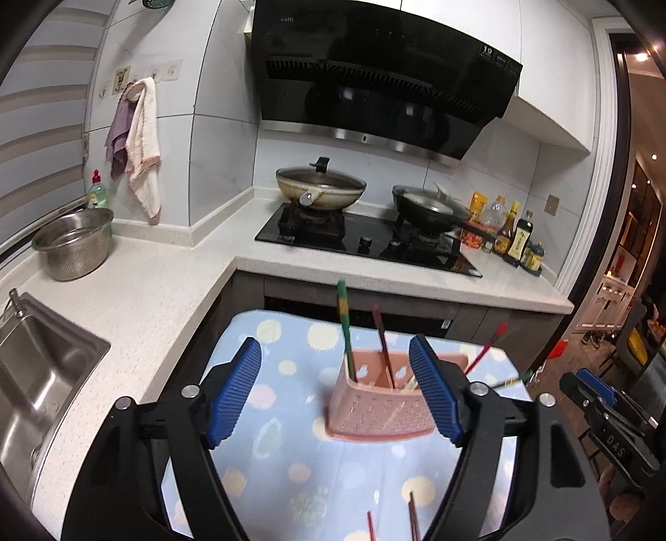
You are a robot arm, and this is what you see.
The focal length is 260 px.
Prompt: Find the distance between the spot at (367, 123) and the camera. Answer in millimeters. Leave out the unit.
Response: 900

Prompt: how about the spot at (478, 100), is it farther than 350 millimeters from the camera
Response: Yes.

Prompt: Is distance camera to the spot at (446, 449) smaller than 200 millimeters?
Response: No.

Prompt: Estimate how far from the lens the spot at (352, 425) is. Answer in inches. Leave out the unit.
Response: 12.0

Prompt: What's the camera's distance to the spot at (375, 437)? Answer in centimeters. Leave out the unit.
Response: 32.4

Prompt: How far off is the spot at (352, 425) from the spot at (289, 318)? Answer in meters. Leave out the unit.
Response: 0.268

